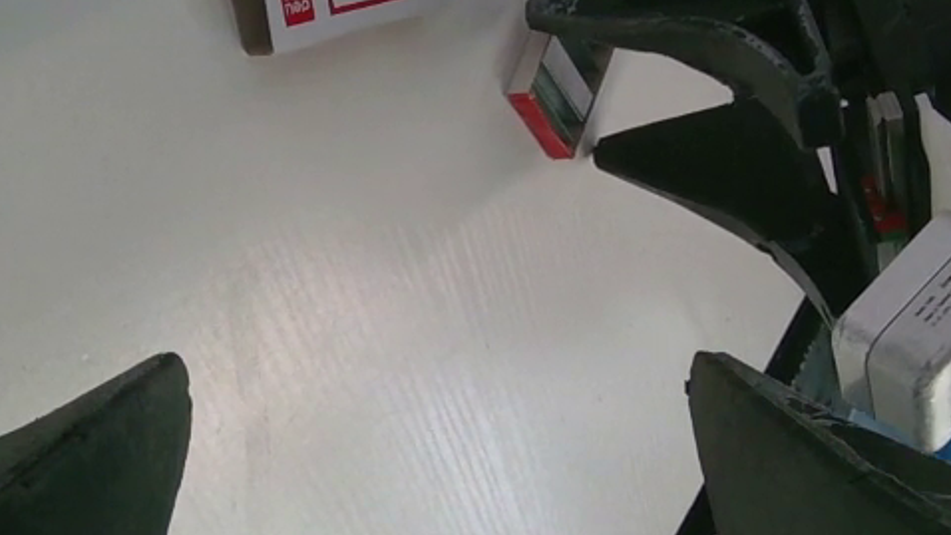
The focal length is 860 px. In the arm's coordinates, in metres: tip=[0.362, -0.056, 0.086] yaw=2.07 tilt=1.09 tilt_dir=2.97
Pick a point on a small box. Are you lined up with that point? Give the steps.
Small box: at (564, 64)
Going straight down, the gripper lands at: (180, 325)
Gap right in the picture ≈ 0.153 m
Gap up in the picture ≈ 0.073 m
Picture right, in the arm's axes = (cos(yaw), sin(yaw)) = (cos(2.07), sin(2.07)) = (-0.479, 0.878)
Picture up, in the arm's axes = (-sin(yaw), cos(yaw)) = (-0.878, -0.479)
Move = gap right · picture right + gap up · picture up = 0.153 · (-0.479, 0.878) + 0.073 · (-0.878, -0.479) = (-0.137, 0.099) m
Goal = tip + move = (0.362, -0.056) + (-0.137, 0.099) = (0.225, 0.043) m
Length of the move = √((-0.137)² + 0.099²) = 0.169 m
Lined up (within 0.02 m)? 0.169 ≥ 0.02, so no
